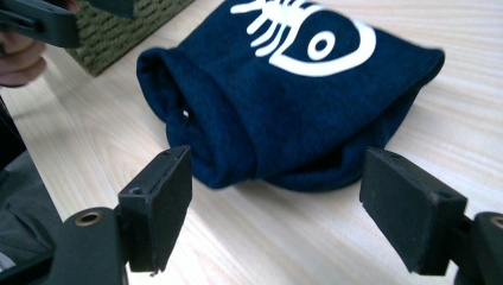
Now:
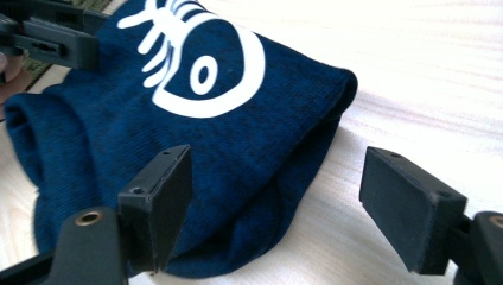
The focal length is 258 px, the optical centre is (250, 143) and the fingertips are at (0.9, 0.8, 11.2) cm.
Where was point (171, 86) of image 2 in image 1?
[289, 52]
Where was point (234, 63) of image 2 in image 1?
[350, 37]
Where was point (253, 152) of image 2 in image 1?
[367, 96]
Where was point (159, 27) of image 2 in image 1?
[267, 15]
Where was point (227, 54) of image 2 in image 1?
[344, 30]
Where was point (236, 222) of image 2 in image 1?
[345, 147]
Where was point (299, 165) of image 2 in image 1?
[391, 118]
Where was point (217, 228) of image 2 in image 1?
[332, 149]
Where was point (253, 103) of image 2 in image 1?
[366, 64]
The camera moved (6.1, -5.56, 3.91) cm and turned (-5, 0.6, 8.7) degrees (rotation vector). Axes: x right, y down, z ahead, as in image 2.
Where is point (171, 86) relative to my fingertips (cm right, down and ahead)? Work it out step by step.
Match in image 1: (289, 52)
Lens distortion: small
With the camera's turn undone = (289, 52) rotated by (5, -0.6, -8.7) degrees = (271, 21)
Disparity in x = 271 − 171 = 100 px
Pixels from centre = 271 − 250 = 21 px
Depth = (focal length × move right − pixels from centre × move ahead) ÷ disparity = (258 × 6.1 − 21 × 3.91) ÷ 100 = (1573.8 − 82.11) ÷ 100 = 1491.69 ÷ 100 = 14.9 cm
Right of the camera = (x − centre x) × depth ÷ focal length = (171 − 250) × 14.9 ÷ 258 = -4.6 cm
Down from the camera = (y − centre y) × depth ÷ focal length = (86 − 143) × 14.9 ÷ 258 = -3.3 cm
Offset = (right, down, depth) − fingertips = (-4.6, -3.3, 14.9) − (0.9, 0.8, 11.2) = (-5.5, -4.1, 3.7) cm
Would closing now pinch that exact spot? no
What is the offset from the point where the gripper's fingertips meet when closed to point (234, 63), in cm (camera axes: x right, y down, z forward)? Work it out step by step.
Match in image 1: (350, 37)
Lens distortion: small
With the camera's turn undone = (350, 37) rotated by (5, -0.6, -8.7) degrees = (332, -4)
Disparity in x = 332 − 234 = 98 px
Pixels from centre = 332 − 250 = 82 px
Depth = (focal length × move right − pixels from centre × move ahead) ÷ disparity = (258 × 6.1 − 82 × 3.91) ÷ 98 = (1573.8 − 320.62) ÷ 98 = 1253.18 ÷ 98 = 12.8 cm
Right of the camera = (x − centre x) × depth ÷ focal length = (234 − 250) × 12.8 ÷ 258 = -0.8 cm
Down from the camera = (y − centre y) × depth ÷ focal length = (63 − 143) × 12.8 ÷ 258 = -4.0 cm
Offset = (right, down, depth) − fingertips = (-0.8, -4.0, 12.8) − (0.9, 0.8, 11.2) = (-1.7, -4.8, 1.6) cm
Would closing now pinch that exact spot? no
